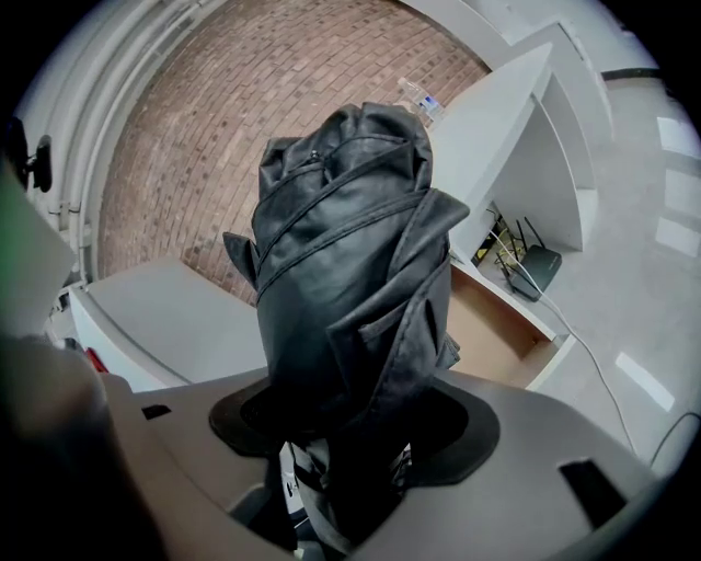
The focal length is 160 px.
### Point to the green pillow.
no green pillow in this image

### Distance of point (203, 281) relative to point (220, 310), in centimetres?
21.5

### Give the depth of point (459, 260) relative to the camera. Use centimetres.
29.8

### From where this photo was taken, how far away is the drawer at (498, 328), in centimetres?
28.2

